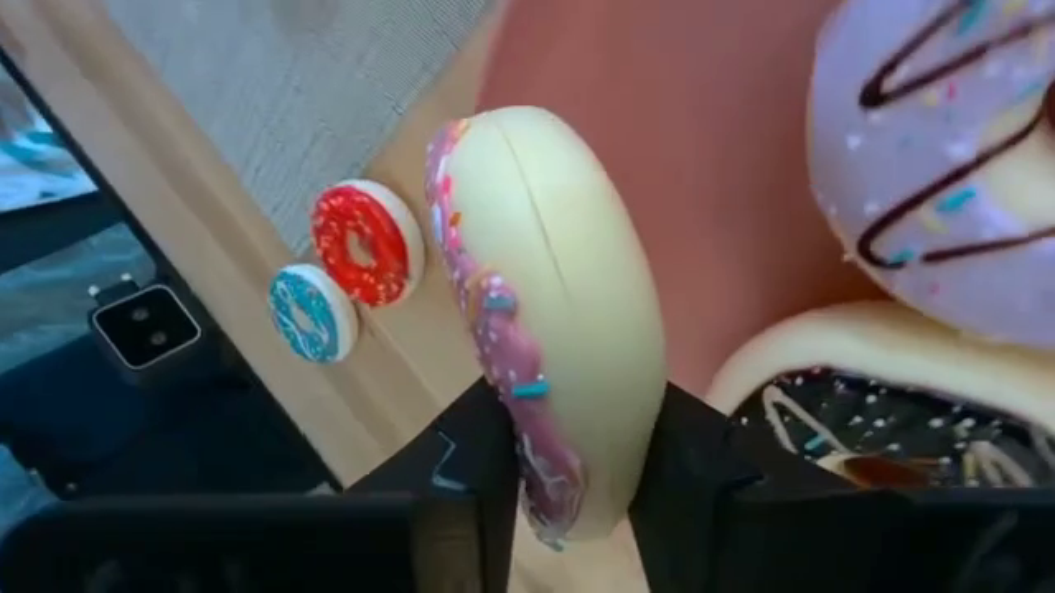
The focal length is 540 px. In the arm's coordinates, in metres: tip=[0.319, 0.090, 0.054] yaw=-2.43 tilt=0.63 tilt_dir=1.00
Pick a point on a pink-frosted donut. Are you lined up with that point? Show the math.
Pink-frosted donut: at (553, 346)
Spot straight below the gripper: (678, 279)
Error right in the image ≈ 0.009 m, after correcting for the viewing angle (in raw pixels, the point is left of the landing spot)
Error up in the image ≈ 0.028 m, after correcting for the viewing angle (in raw pixels, the point is below the landing spot)
Image right, in the arm's axes = (cos(yaw), sin(yaw)) = (cos(-2.43), sin(-2.43)) = (-0.757, -0.653)
Image up, in the arm's axes = (-sin(yaw), cos(yaw)) = (0.653, -0.757)
Move = error right × image right + error up × image up = 0.009 × (-0.757, -0.653) + 0.028 × (0.653, -0.757) = (0.011, -0.027) m
New position = tip + move = (0.319, 0.090) + (0.011, -0.027) = (0.330, 0.063) m
Distance to move = √(0.011² + (-0.027)²) = 0.029 m
Lined up (within 0.02 m)? 0.029 ≥ 0.02, so no
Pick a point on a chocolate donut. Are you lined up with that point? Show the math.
Chocolate donut: at (874, 429)
Spot straight below the gripper: (678, 279)
Error right in the image ≈ 0.053 m
Error up in the image ≈ -0.002 m
Image right, in the arm's axes = (cos(yaw), sin(yaw)) = (cos(-2.43), sin(-2.43)) = (-0.757, -0.653)
Image up, in the arm's axes = (-sin(yaw), cos(yaw)) = (0.653, -0.757)
Move = error right × image right + error up × image up = 0.053 × (-0.757, -0.653) + (-0.002) × (0.653, -0.757) = (-0.041, -0.033) m
New position = tip + move = (0.319, 0.090) + (-0.041, -0.033) = (0.278, 0.057) m
Distance to move = √((-0.041)² + (-0.033)²) = 0.053 m
Lined up (within 0.02 m)? 0.053 ≥ 0.02, so no
